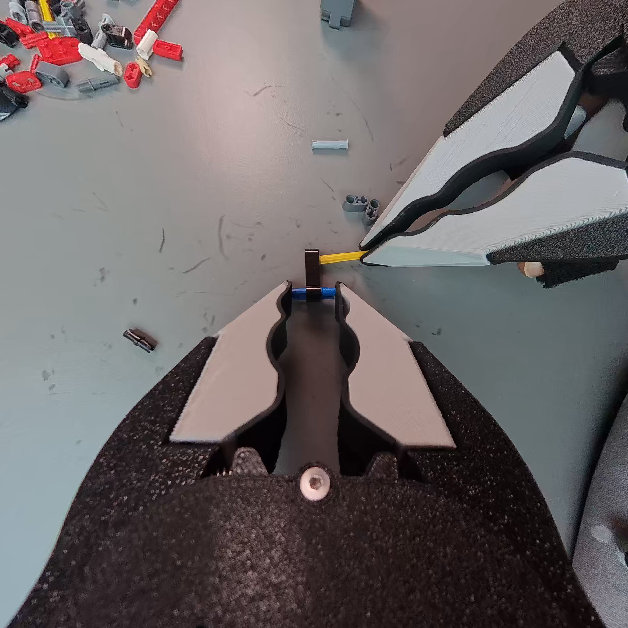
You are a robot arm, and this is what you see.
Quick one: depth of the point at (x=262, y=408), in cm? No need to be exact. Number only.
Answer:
7
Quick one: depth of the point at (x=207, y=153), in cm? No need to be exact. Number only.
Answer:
17
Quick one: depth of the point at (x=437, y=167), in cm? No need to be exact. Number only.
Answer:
12
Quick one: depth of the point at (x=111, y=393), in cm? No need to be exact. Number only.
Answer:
13
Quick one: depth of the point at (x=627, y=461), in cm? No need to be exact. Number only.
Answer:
14
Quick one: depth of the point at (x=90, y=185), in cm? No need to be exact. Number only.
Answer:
15
